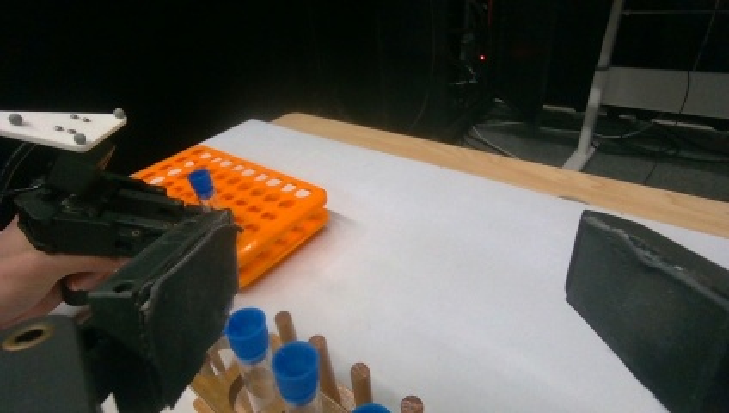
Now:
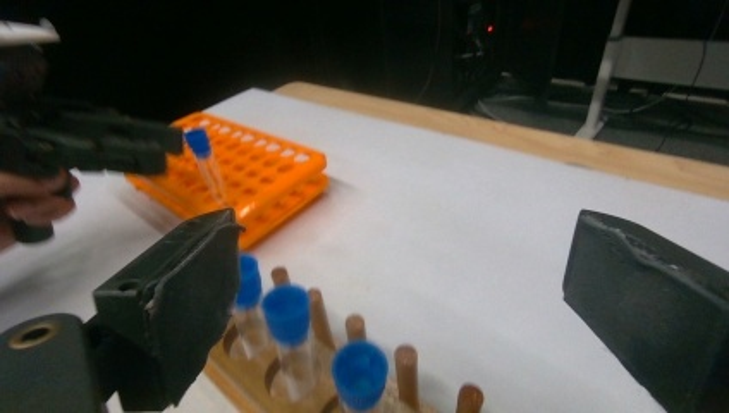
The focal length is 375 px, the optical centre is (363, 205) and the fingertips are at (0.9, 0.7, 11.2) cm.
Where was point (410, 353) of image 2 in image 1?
[417, 404]
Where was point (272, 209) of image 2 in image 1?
[274, 245]
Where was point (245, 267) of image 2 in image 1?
[252, 321]
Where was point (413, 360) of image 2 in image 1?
[420, 410]
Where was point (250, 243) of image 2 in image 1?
[252, 279]
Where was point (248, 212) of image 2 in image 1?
[250, 249]
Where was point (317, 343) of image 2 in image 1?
[323, 396]
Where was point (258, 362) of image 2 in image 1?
out of view
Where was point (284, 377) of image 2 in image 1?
out of view
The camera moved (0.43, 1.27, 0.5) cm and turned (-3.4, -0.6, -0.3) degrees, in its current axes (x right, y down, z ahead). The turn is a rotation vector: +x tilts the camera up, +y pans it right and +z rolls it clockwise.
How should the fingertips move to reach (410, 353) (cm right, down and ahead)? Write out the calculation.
Match in image 1: (417, 404)
Lens distortion: small
With the camera's turn undone = (417, 404) rotated by (3.4, 0.6, 0.3) degrees = (418, 377)
Shift in y = 377 - 353 = 24 px
Pixels from centre = 377 - 205 = 172 px
Depth = (focal length · move down - pixels from centre · move ahead) / shift = (375 · 1.27 - 172 · 0.5) / 24 = (476.25 - 86) / 24 = 390.25 / 24 = 16.3 cm
Right of the camera = (x - centre x) · depth / focal length = (410 - 363) · 16.3 / 375 = 2.0 cm
Down from the camera = (y - centre y) · depth / focal length = (353 - 205) · 16.3 / 375 = 6.4 cm
Offset = (right, down, depth) - fingertips = (2.0, 6.4, 16.3) - (0.9, 0.7, 11.2) = (1.1, 5.7, 5.1) cm
If I closed now, would that point be between the fingertips? no
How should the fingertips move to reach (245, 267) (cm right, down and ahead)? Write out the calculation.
Match in image 1: (252, 321)
Lens distortion: small
With the camera's turn undone = (252, 321) rotated by (3.4, 0.6, 0.3) degrees = (257, 296)
Shift in y = 296 - 267 = 29 px
Pixels from centre = 296 - 205 = 91 px
Depth = (focal length · move down - pixels from centre · move ahead) / shift = (375 · 1.27 - 91 · 0.5) / 29 = (476.25 - 45.5) / 29 = 430.75 / 29 = 14.9 cm
Right of the camera = (x - centre x) · depth / focal length = (245 - 363) · 14.9 / 375 = -4.7 cm
Down from the camera = (y - centre y) · depth / focal length = (267 - 205) · 14.9 / 375 = 2.5 cm
Offset = (right, down, depth) - fingertips = (-4.7, 2.5, 14.9) - (0.9, 0.7, 11.2) = (-5.6, 1.8, 3.7) cm
If I closed now, would that point be between the fingertips? no
